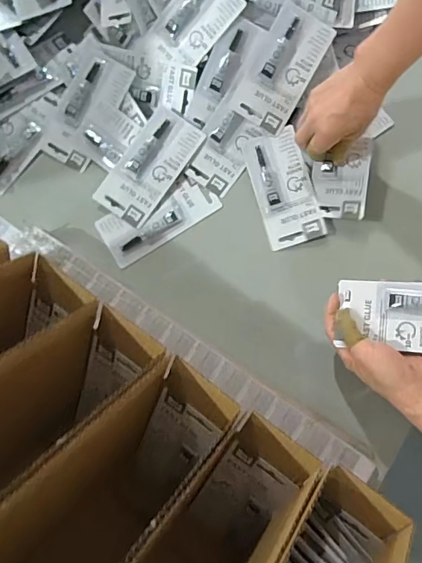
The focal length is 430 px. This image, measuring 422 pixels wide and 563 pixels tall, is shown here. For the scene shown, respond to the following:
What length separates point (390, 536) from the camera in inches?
15.69

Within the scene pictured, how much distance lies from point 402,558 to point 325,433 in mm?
151

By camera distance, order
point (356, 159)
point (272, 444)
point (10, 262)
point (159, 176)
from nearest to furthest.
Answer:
point (272, 444)
point (10, 262)
point (356, 159)
point (159, 176)

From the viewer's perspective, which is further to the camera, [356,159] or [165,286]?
[165,286]

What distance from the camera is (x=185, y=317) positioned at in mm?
605

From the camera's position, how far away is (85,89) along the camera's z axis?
2.078ft

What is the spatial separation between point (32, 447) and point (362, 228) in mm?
448

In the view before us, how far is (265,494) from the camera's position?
18.11 inches

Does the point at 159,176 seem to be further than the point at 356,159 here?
Yes

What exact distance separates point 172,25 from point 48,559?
0.618m

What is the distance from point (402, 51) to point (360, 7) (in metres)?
0.227

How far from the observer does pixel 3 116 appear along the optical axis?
660 millimetres

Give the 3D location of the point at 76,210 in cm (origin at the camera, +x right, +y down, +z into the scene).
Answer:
(-17.0, -10.4, 64.8)

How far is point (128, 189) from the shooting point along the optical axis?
621mm

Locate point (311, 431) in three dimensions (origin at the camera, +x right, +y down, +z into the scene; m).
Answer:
(0.122, 0.166, 0.494)

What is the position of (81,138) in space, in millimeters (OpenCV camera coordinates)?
(-165, -205, 642)

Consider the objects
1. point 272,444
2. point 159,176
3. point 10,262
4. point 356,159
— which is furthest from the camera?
point 159,176

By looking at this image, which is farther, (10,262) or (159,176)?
(159,176)

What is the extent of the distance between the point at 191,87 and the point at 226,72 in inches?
2.11

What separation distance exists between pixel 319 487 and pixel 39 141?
1.873 ft

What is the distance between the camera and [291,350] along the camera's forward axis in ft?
1.826

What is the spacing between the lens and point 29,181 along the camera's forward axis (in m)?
0.665

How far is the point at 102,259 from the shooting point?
24.52 inches
